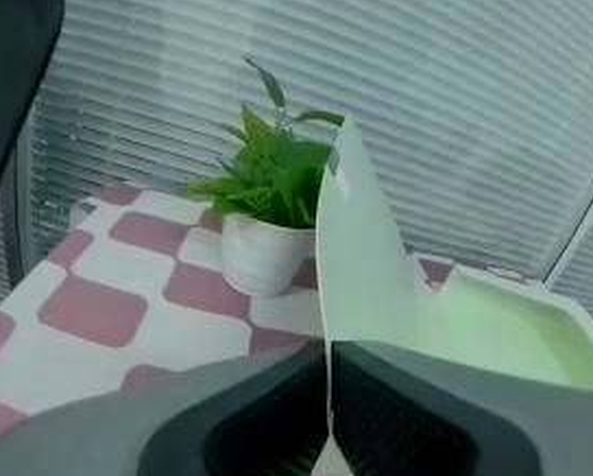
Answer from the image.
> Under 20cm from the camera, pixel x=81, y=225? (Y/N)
N.
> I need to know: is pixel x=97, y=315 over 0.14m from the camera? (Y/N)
Y.
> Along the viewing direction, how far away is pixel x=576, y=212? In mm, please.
It's roughly 580mm from the lens.
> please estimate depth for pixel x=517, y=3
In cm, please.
Somewhere near 37cm.
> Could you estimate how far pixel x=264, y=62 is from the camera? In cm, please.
That's 43cm.
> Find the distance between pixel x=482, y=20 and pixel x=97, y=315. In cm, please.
About 63cm, straight-line.
